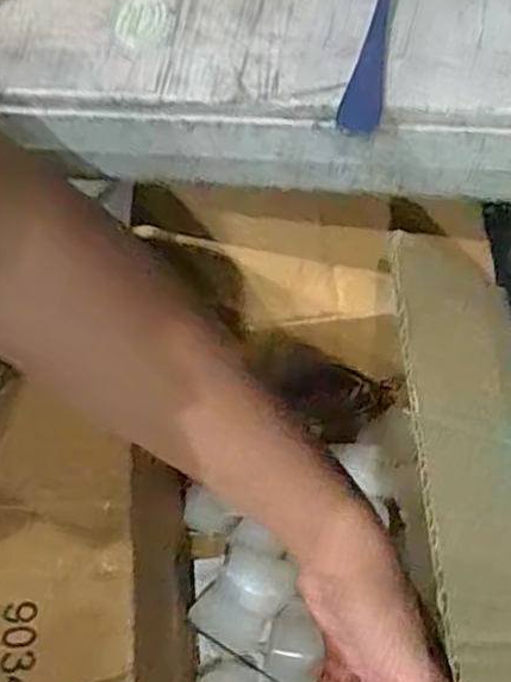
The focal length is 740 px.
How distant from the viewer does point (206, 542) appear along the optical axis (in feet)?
1.747

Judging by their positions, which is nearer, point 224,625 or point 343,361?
point 343,361

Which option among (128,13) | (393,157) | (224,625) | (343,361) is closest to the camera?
(393,157)

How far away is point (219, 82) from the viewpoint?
1.052 ft

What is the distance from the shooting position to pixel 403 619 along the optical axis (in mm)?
307

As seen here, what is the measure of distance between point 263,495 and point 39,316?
0.122 m

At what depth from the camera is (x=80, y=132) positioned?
1.112ft

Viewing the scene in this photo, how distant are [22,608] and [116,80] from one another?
0.227 meters

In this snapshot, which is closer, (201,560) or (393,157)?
(393,157)

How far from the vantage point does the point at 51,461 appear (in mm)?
359

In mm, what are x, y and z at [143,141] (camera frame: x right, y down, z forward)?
(-46, -84, 334)

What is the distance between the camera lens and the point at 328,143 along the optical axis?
315 mm

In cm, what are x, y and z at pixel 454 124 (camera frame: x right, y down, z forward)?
(7.9, -8.5, 29.7)

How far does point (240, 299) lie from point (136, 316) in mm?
93

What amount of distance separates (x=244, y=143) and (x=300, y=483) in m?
0.147

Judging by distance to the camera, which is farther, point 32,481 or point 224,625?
point 224,625

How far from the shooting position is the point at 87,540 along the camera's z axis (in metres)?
0.343

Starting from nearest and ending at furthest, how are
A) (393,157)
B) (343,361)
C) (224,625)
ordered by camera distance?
(393,157)
(343,361)
(224,625)

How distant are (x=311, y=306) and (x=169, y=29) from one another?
14.3 centimetres

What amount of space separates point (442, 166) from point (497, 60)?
0.045m

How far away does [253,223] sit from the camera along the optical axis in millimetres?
402

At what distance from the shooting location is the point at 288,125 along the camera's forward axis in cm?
31.3

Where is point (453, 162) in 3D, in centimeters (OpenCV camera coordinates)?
(8.2, -7.3, 30.7)
